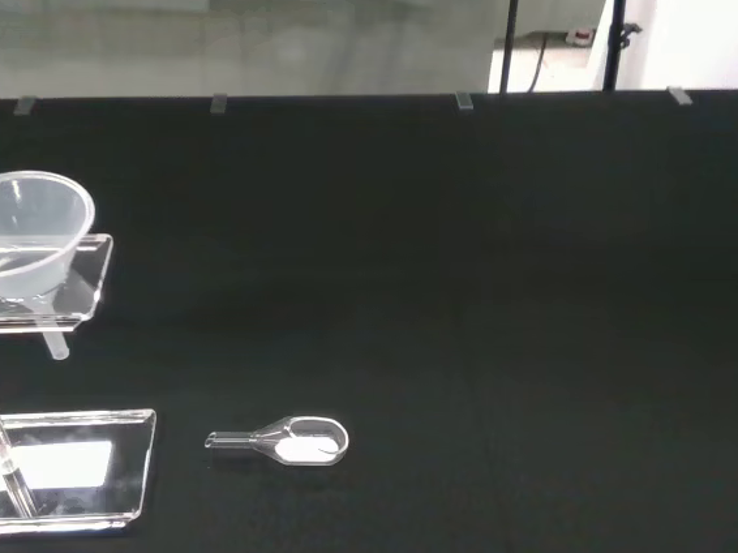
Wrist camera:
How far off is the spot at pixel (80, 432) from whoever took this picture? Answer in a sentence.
It's roughly 60.3 centimeters from the lens.
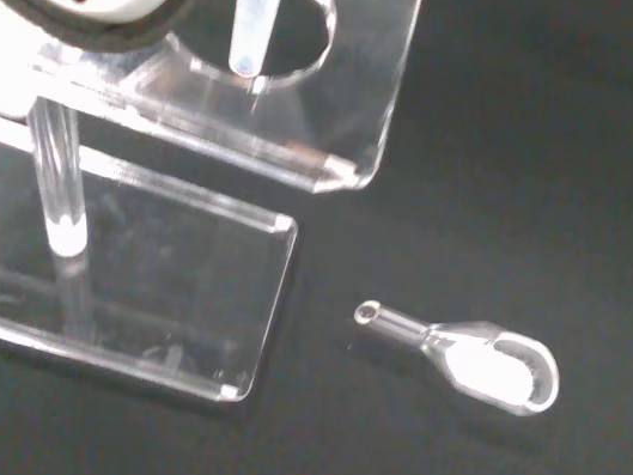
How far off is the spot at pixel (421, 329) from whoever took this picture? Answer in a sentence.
It's roughly 36.8 centimeters from the lens.
